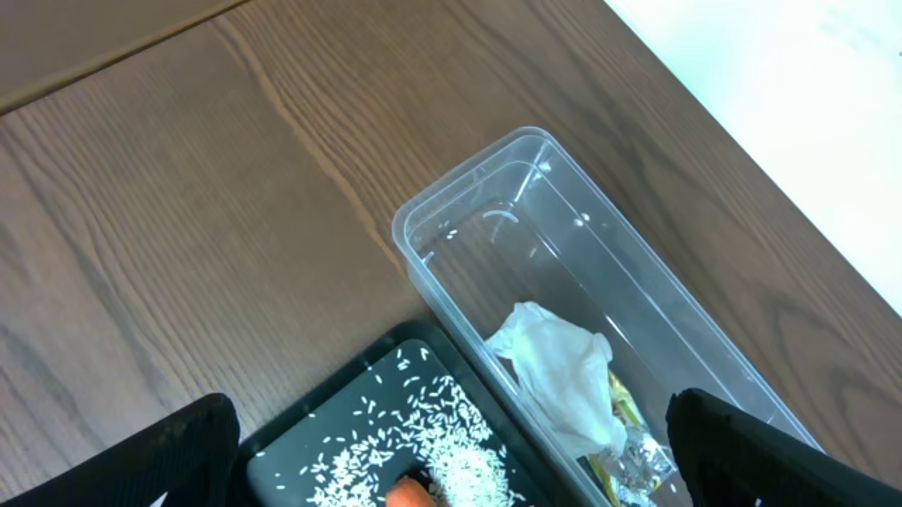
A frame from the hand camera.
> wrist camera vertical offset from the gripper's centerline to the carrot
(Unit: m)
down 0.209
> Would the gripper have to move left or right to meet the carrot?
left
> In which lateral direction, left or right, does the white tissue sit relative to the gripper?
right
